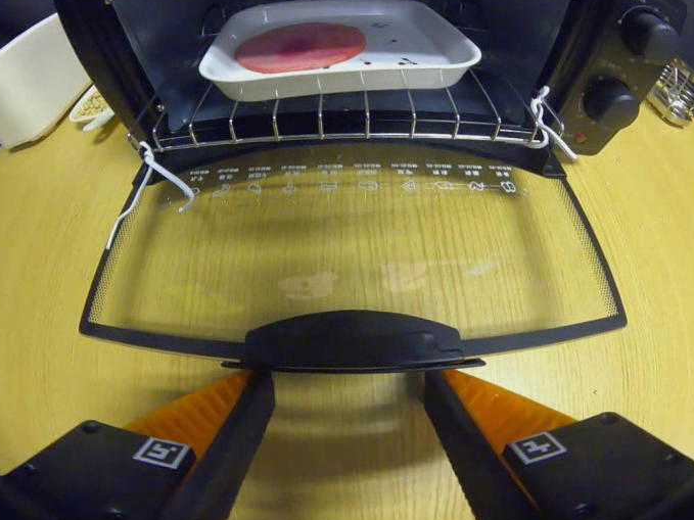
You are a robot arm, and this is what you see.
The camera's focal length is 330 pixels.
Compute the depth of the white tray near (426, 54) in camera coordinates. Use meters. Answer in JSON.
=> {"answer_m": 0.160}
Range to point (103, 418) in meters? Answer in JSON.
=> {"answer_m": 0.150}
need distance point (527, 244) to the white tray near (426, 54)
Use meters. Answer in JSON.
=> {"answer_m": 0.150}
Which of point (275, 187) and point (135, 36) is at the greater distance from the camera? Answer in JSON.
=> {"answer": "point (275, 187)"}
